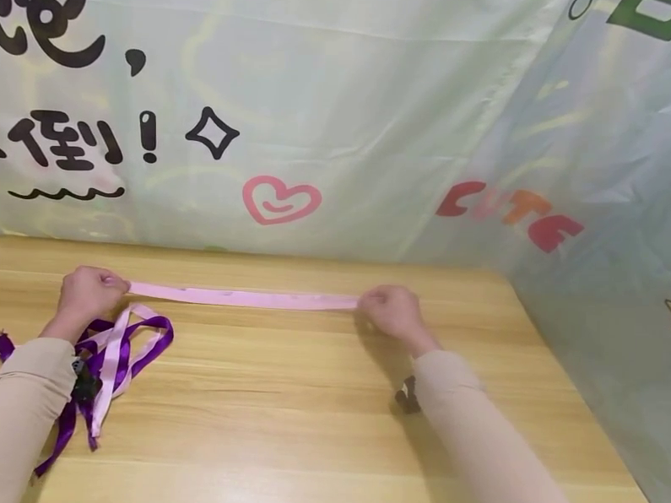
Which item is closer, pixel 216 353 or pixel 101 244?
pixel 216 353

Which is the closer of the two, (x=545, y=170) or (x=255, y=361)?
(x=255, y=361)

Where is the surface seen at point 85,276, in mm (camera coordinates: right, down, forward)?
(-341, 38, 495)

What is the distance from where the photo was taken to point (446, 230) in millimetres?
743

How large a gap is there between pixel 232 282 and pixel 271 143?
1.023 feet

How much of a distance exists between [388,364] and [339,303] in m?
0.140

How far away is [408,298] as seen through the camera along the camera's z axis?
597mm

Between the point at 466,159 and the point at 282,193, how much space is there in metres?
0.272

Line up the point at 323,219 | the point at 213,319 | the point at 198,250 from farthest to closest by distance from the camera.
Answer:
1. the point at 198,250
2. the point at 323,219
3. the point at 213,319

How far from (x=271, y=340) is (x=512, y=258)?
485mm

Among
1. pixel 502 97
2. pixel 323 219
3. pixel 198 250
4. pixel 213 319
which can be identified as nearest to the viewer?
pixel 502 97

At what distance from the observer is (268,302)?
26.06 inches

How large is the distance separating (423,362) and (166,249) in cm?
51.0

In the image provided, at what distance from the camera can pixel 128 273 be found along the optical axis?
0.672m

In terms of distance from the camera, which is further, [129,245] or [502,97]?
[129,245]

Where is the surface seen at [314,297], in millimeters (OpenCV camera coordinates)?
(-37, 91, 704)

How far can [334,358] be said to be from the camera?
0.616 metres

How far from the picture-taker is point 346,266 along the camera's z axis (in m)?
0.803

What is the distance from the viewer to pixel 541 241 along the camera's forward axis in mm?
749

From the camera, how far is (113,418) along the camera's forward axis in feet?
1.514

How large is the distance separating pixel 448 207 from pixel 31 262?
73.2 centimetres

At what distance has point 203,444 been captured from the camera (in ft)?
1.528

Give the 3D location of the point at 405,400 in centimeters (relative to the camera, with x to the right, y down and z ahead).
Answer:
(8.7, 21.1, 53.1)
